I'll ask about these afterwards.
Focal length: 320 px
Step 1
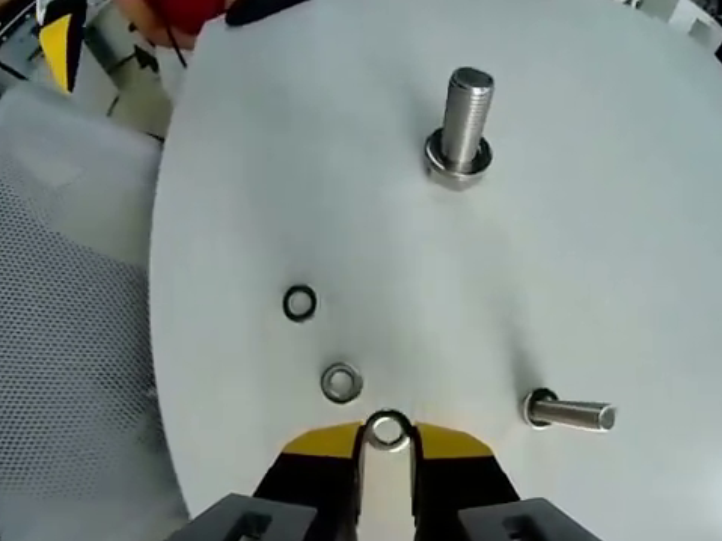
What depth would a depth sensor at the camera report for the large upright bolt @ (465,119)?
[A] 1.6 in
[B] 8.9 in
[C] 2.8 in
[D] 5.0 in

D

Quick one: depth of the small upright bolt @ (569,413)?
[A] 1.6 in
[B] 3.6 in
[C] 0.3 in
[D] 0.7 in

B

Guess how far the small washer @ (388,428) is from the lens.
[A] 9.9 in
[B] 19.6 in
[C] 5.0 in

C

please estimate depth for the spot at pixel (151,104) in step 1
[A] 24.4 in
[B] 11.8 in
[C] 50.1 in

C

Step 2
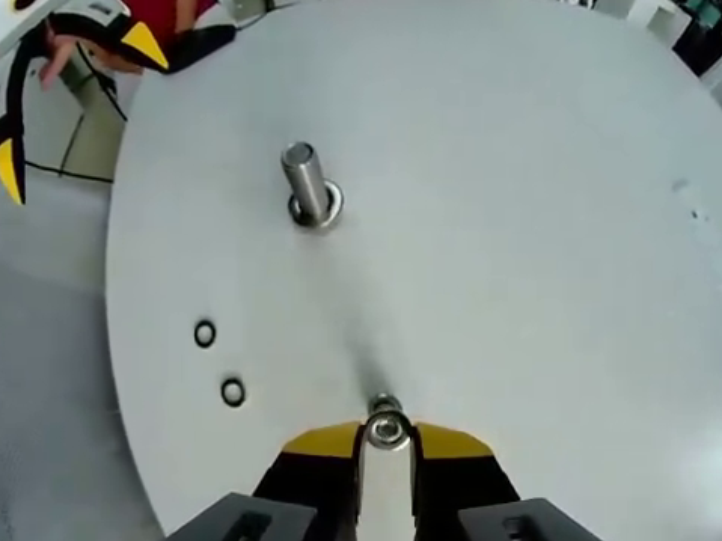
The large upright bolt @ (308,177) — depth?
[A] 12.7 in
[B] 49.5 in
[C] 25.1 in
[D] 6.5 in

D

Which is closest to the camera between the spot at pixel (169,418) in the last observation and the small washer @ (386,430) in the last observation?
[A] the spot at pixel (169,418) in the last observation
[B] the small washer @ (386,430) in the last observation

B

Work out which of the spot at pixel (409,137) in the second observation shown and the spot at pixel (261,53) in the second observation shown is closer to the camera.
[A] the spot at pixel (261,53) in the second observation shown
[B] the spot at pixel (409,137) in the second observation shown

B

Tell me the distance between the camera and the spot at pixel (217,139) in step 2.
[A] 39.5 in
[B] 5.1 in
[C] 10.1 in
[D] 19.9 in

C

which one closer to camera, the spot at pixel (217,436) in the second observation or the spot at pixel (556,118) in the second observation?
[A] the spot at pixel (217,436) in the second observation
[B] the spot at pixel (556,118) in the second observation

A

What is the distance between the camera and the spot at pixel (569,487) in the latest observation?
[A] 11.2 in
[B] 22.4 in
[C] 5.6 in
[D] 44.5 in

C

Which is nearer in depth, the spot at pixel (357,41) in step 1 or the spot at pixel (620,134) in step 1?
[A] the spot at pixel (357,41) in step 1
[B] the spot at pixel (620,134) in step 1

B

